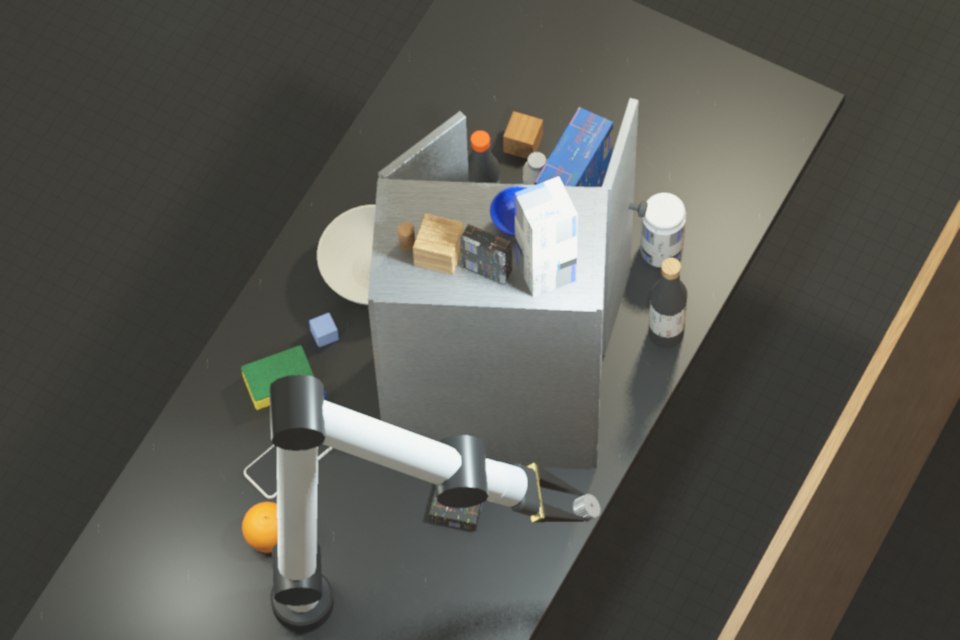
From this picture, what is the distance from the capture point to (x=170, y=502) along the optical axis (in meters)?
5.036

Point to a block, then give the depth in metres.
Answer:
(522,135), 5.283 metres

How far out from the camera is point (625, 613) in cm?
575.3

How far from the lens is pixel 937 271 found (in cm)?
474.3

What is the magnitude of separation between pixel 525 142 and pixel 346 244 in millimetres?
354

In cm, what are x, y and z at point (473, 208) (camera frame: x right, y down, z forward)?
(-1.0, -16.8, 464.0)

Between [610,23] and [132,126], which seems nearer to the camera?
[610,23]

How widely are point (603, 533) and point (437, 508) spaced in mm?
899

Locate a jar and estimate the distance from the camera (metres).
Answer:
(663, 229), 5.103 metres

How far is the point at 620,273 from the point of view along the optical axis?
5.069 m

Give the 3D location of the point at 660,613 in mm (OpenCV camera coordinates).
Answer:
(336, 547, 5752)

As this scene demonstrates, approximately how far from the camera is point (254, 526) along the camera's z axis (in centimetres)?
493.7

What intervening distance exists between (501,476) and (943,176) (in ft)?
6.397

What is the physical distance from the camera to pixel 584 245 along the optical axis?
4.606 meters

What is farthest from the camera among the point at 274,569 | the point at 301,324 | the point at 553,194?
the point at 301,324

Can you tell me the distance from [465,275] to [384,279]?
0.120 m

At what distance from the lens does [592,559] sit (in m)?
5.805

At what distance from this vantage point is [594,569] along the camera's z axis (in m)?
5.796

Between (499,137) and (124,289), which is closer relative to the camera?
(499,137)
